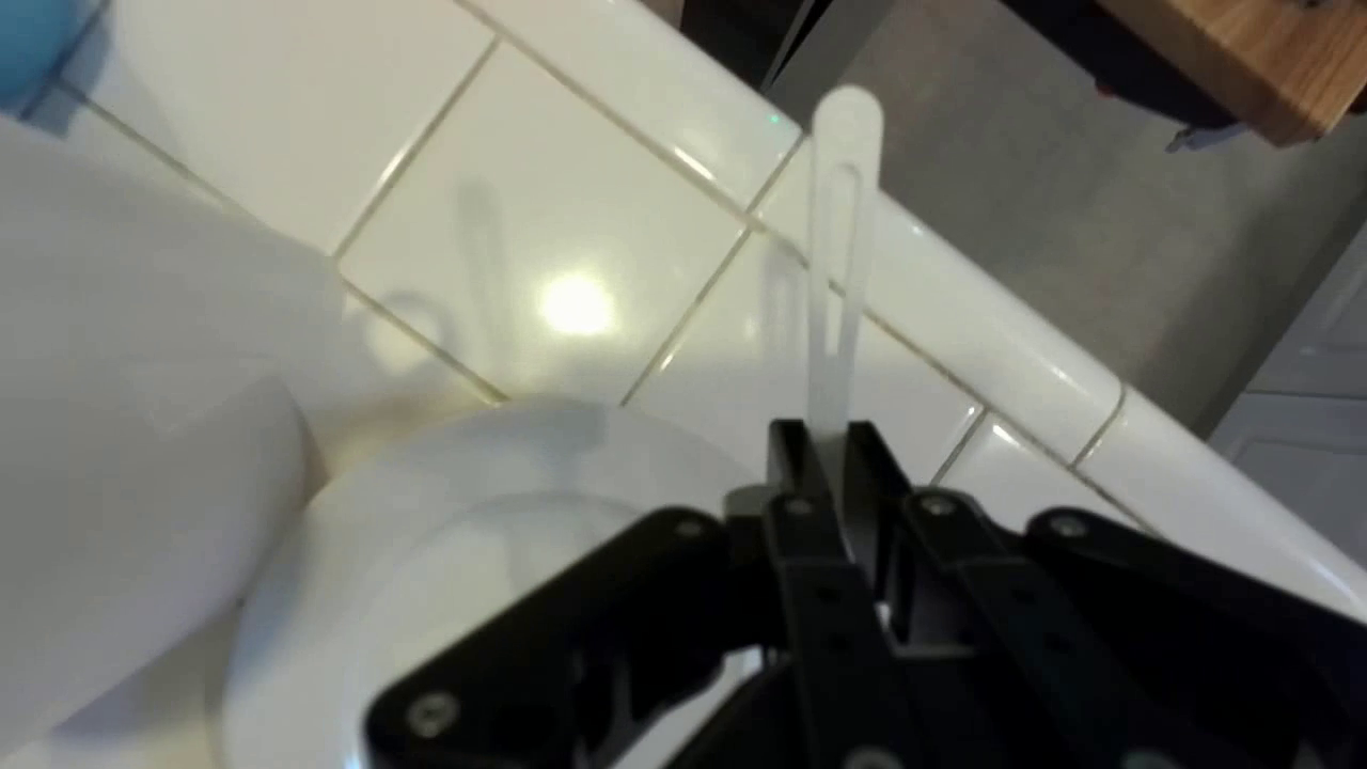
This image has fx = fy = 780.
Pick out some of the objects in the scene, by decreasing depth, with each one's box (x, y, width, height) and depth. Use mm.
white cabinet: [1211, 393, 156, 172]; 1016 mm
wooden board: [1099, 0, 268, 146]; 367 mm
white plate: [222, 402, 534, 367]; 271 mm

